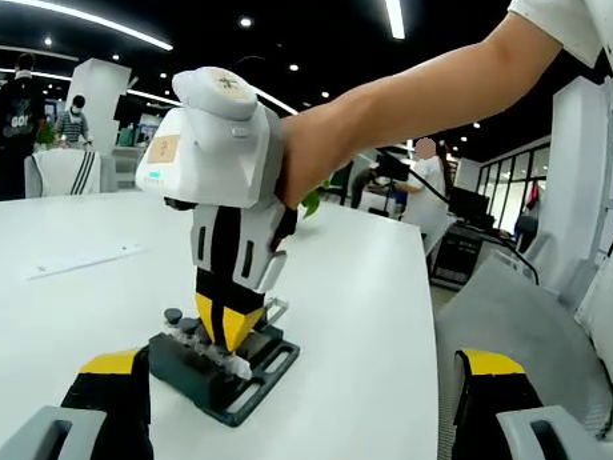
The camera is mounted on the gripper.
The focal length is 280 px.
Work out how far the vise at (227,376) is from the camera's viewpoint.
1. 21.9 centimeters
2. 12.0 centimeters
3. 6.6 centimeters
1
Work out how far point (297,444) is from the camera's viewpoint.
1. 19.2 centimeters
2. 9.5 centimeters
1
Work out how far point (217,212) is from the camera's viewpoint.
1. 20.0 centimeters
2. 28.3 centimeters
1
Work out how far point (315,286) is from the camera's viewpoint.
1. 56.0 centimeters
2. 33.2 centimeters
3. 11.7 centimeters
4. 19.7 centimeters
1
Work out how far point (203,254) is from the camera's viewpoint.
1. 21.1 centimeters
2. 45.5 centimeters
1
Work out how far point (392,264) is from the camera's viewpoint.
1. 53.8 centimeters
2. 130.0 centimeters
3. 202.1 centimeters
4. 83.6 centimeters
4
